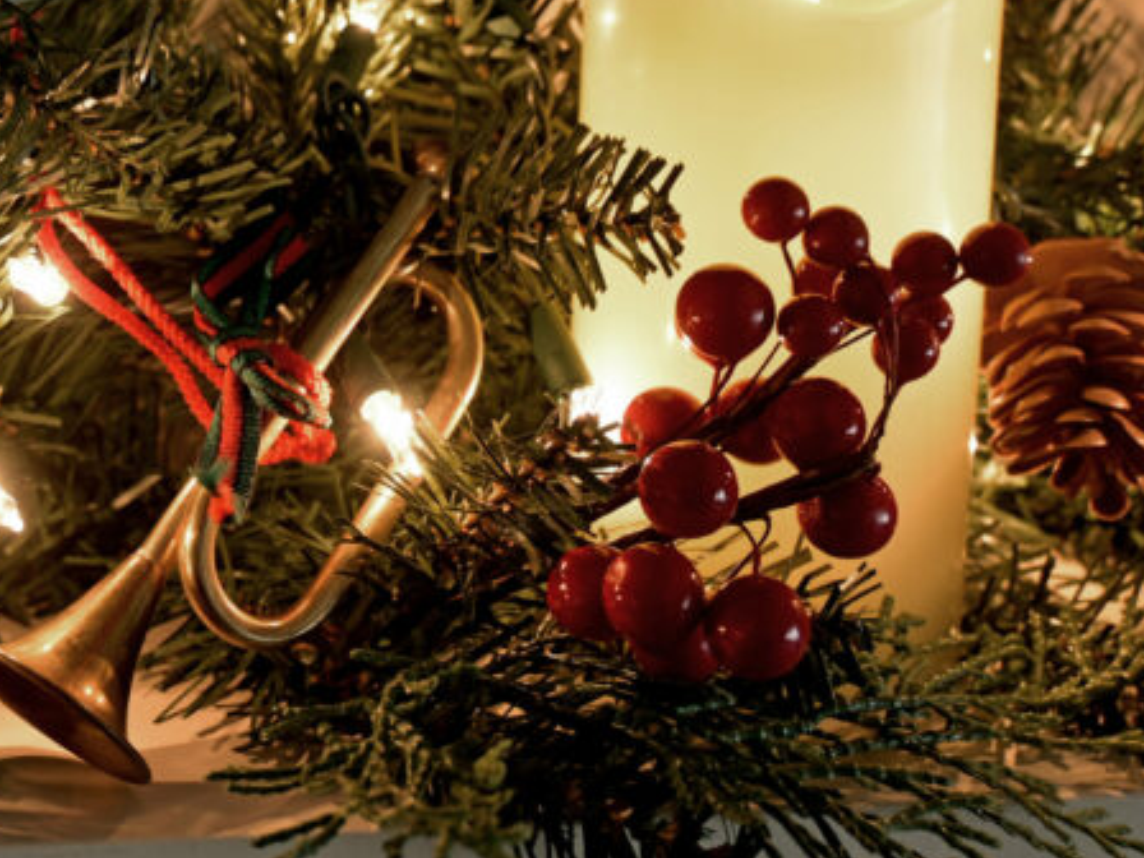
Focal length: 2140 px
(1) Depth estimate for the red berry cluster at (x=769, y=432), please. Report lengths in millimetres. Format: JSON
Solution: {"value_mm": 351}
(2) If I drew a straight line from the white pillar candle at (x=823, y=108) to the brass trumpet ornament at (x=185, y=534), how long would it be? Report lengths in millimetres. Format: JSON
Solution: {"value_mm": 135}
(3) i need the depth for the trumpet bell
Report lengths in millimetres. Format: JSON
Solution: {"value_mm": 361}
